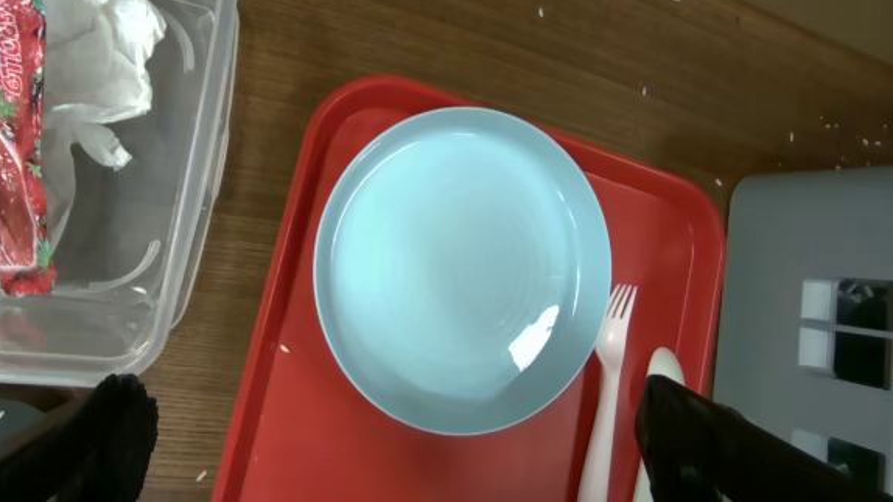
Measured from the fingertips, the pale blue plate located at (462, 271) is 0.21m away.
Measured from the fingertips, the textured red tray located at (318, 448) is 0.21m away.
Measured from the fingertips, the white plastic fork located at (610, 344) is 0.28m away.
